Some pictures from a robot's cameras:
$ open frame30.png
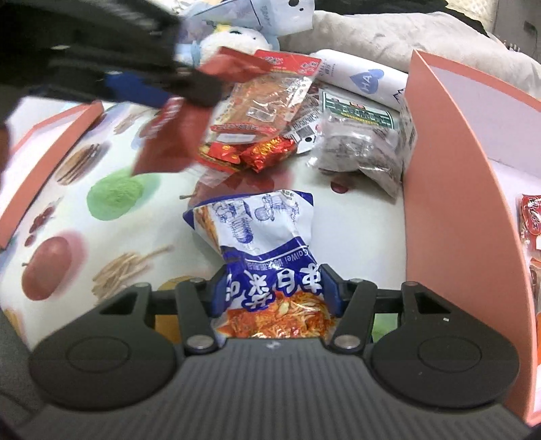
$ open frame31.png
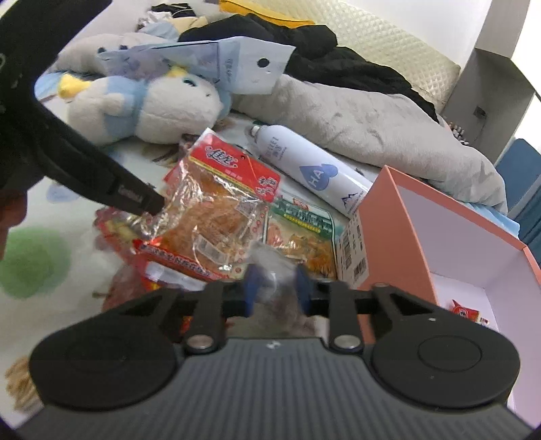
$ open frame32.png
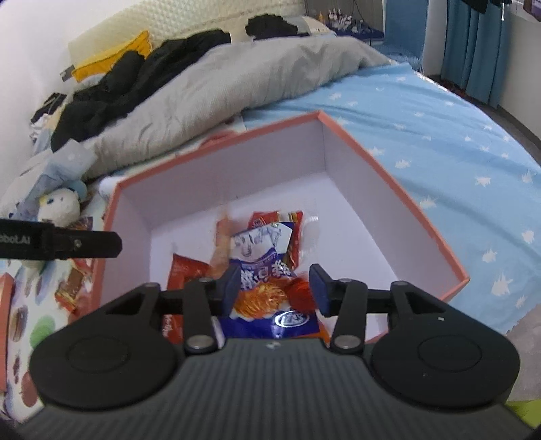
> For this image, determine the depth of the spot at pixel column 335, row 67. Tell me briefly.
Looks like 61.9 cm.
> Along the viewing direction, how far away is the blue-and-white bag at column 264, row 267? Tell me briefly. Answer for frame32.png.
Maybe 27.3 cm.
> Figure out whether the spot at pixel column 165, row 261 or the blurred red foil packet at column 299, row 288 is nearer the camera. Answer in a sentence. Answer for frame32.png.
That would be the blurred red foil packet at column 299, row 288.
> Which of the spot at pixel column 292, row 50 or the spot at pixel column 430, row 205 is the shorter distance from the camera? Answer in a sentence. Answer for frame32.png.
That's the spot at pixel column 430, row 205.
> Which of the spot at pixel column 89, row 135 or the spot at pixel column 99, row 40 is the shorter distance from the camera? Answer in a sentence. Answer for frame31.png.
The closer one is the spot at pixel column 89, row 135.
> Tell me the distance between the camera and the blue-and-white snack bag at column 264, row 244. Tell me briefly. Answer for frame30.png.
Somewhere near 14.2 cm.
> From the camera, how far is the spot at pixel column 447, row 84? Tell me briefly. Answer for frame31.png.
Looks like 139.4 cm.
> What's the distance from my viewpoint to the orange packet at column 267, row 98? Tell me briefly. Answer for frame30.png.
About 28.6 cm.
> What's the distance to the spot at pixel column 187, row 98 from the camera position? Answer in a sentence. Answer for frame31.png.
Its depth is about 28.7 cm.
